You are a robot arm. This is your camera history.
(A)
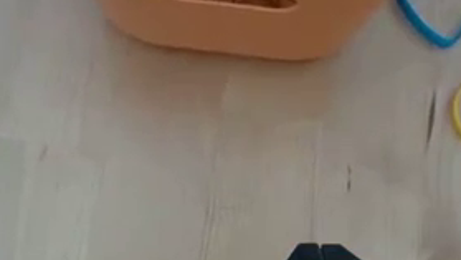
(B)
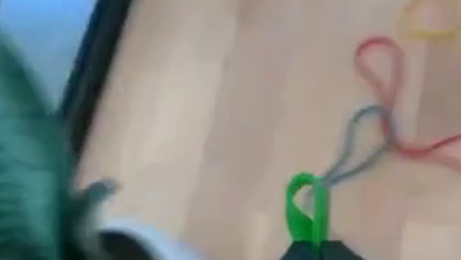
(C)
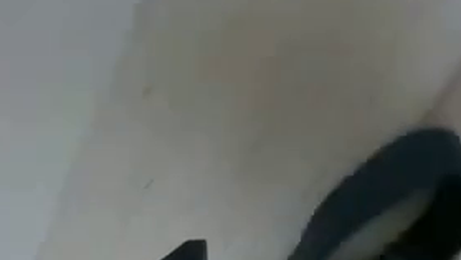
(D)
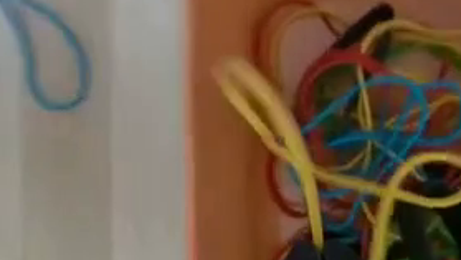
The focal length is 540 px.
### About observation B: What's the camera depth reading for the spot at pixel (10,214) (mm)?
204 mm

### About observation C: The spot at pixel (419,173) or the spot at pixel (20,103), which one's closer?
the spot at pixel (419,173)

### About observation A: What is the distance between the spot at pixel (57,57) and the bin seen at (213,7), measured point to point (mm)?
87 mm

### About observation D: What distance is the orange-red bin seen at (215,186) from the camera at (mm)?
196 mm

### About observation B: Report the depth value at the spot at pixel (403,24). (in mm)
365 mm

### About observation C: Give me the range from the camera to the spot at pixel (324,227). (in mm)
112 mm

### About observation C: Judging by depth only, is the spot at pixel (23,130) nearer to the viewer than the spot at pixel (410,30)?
no

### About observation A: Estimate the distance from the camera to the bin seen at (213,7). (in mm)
201 mm

